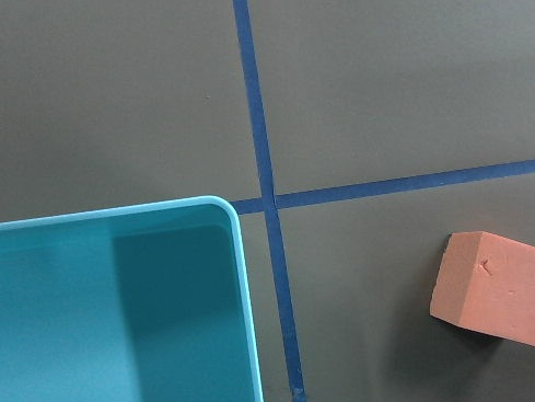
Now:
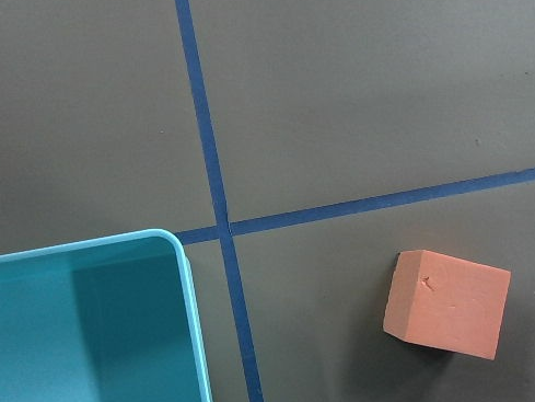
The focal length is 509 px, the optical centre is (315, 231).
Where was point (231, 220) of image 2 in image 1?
[277, 193]
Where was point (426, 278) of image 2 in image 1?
[484, 262]
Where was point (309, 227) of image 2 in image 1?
[357, 203]
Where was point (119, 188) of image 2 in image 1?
[162, 154]
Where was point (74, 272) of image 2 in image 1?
[116, 239]
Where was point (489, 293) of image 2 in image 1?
out of view
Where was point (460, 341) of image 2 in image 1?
[516, 329]
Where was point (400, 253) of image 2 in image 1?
[452, 235]
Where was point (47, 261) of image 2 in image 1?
[92, 225]
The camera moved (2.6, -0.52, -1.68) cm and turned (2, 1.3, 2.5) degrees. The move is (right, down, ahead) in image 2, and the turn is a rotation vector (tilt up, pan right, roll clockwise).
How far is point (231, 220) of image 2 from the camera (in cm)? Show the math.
Same point in image 1: (277, 193)
Lens distortion: small
Corrected for the turn = (277, 193) rotated by (-2, -1.3, -2.5) degrees = (264, 213)
Shift in x = 264 - 231 = 33 px
Pixels from centre = 264 - 315 = -51 px
Depth = (focal length * move right - pixels from centre * move ahead) / shift = (509 * 2.6 - (-51) * (-1.68)) / 33 = (1323.4 - 85.68) / 33 = 1237.72 / 33 = 37.5 cm
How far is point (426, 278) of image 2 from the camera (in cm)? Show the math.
Same point in image 1: (484, 262)
Lens distortion: small
Corrected for the turn = (484, 262) rotated by (-2, -1.3, -2.5) degrees = (473, 272)
Shift in x = 473 - 426 = 47 px
Pixels from centre = 473 - 315 = 158 px
Depth = (focal length * move right - pixels from centre * move ahead) / shift = (509 * 2.6 - 158 * (-1.68)) / 47 = (1323.4 - (-265.44)) / 47 = 1588.84 / 47 = 33.8 cm
